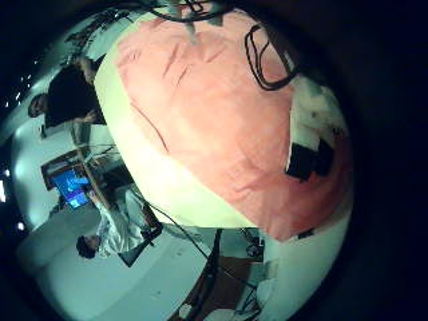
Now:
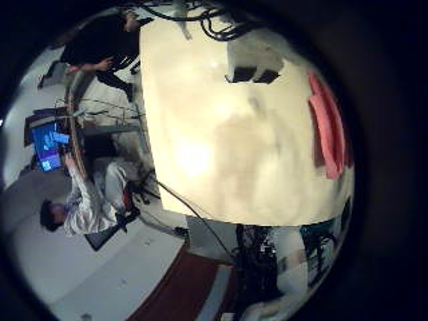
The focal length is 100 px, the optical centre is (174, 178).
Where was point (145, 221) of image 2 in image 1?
[174, 233]
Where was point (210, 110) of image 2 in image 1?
[148, 147]
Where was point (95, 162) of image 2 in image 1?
[116, 191]
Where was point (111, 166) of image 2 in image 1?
[128, 193]
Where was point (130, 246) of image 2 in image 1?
[163, 259]
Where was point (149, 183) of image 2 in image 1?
hidden
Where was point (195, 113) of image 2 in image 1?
[143, 152]
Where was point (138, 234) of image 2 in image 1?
[169, 247]
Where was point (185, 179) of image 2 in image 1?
[159, 198]
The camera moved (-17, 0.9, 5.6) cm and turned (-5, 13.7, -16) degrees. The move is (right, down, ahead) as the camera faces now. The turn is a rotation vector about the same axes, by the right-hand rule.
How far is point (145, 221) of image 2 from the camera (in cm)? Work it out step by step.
In image 1: (174, 233)
Lens distortion: too large to triangulate
Estimated depth: about 188.0 cm
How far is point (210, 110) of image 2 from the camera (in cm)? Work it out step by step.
In image 1: (148, 147)
Lens distortion: too large to triangulate
Estimated depth: about 17.0 cm
